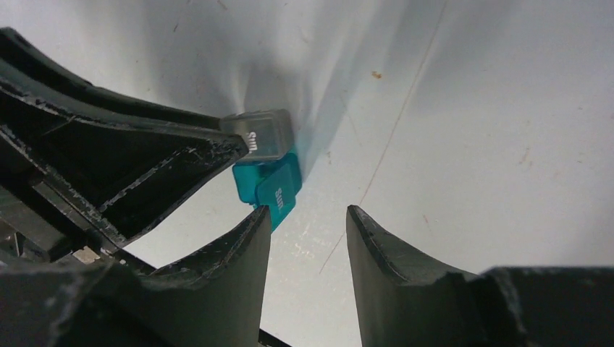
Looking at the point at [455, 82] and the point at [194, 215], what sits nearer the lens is the point at [455, 82].
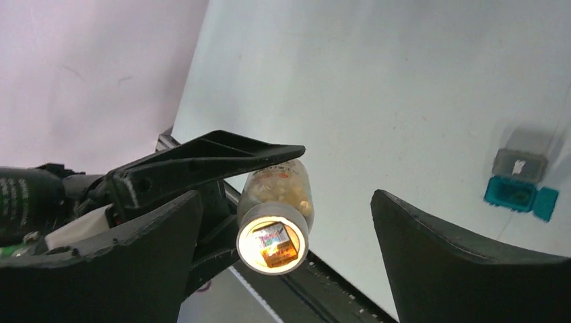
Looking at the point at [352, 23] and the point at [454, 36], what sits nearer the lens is the point at [454, 36].
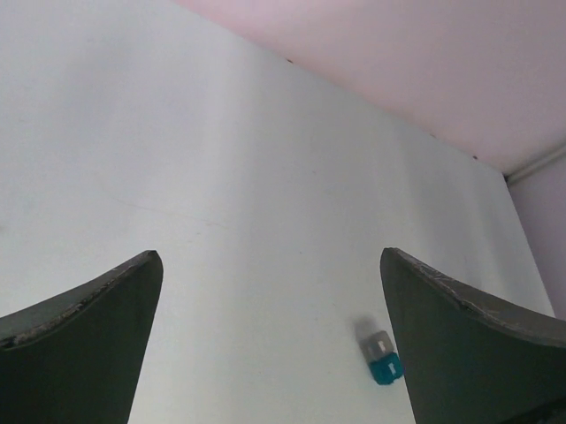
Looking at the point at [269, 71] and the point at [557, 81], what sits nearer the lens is the point at [269, 71].
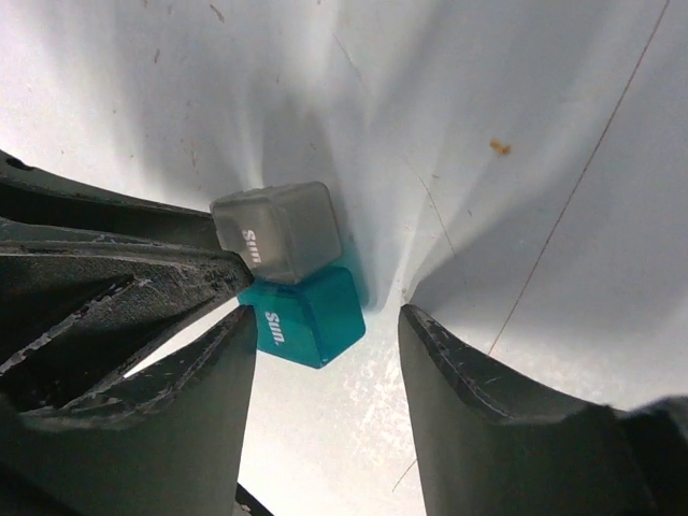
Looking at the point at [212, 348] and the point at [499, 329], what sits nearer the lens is the point at [212, 348].
